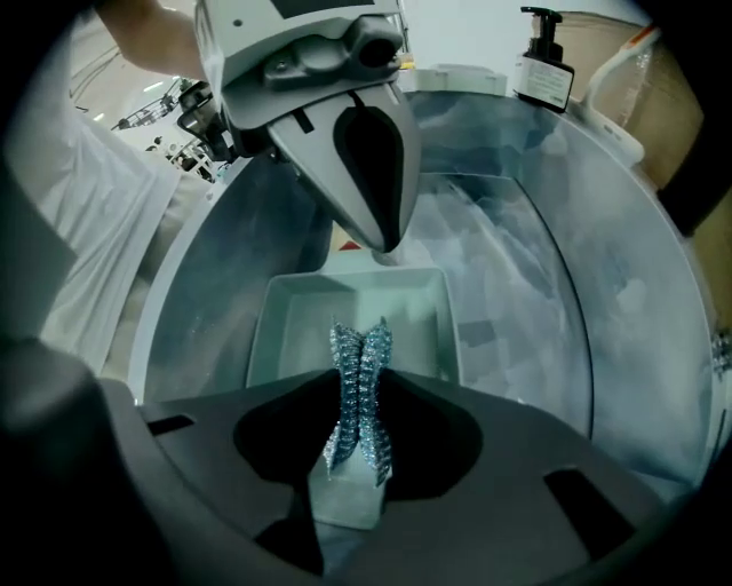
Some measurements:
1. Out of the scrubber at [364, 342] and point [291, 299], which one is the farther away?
point [291, 299]
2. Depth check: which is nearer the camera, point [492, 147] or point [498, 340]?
point [498, 340]
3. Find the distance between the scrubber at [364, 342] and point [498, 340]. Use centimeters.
13
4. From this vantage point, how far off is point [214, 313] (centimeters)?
10
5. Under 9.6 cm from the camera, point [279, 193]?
Nope.
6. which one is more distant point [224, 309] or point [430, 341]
point [430, 341]
